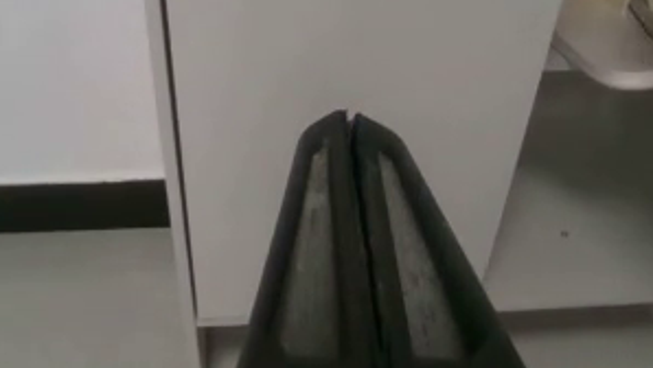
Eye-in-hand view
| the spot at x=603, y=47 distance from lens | 57.6 centimeters. |
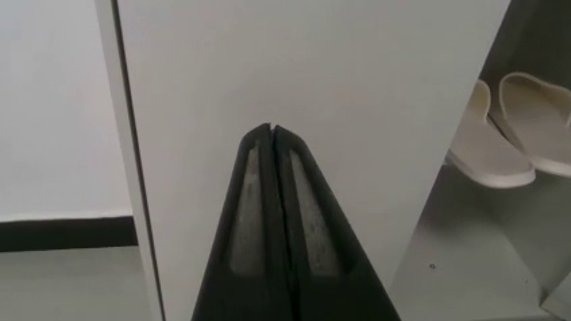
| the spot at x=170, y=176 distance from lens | 32.8 centimeters. |
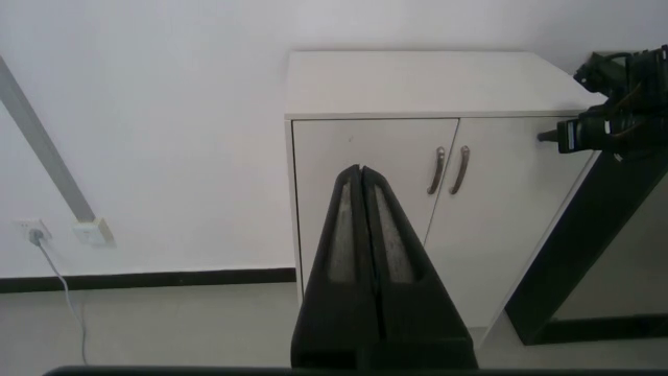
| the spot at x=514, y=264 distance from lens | 77.5 centimeters. |
